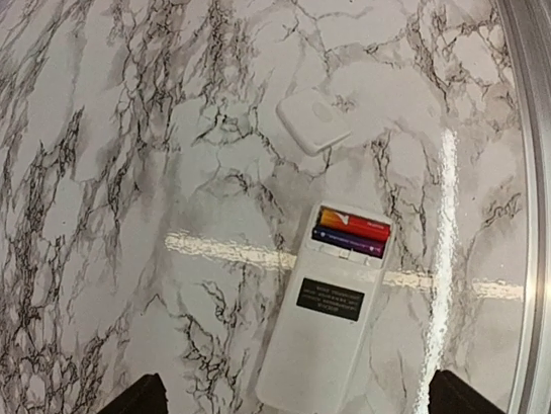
(1) how far away is point (531, 236) from the camera in this shot
(Unit: cm)
Solution: approx. 19.7 cm
(2) please estimate depth for point (340, 42)
(Unit: cm)
Solution: approx. 25.9 cm
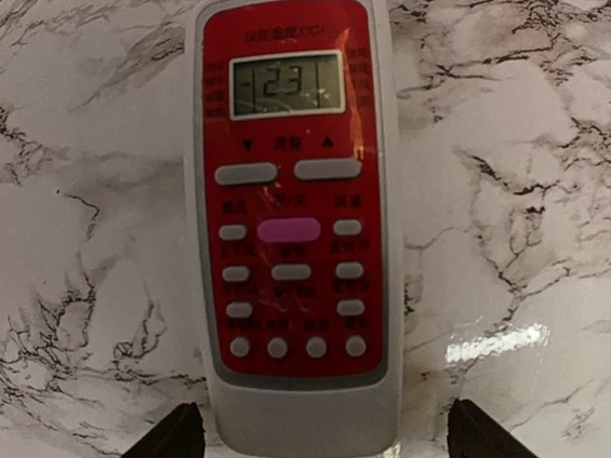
(3) how far away is point (168, 440) from the camera in this shot
(Unit: cm)
Solution: approx. 7.2 cm
(4) please estimate depth for point (331, 275)
(Unit: cm)
Solution: approx. 8.5 cm
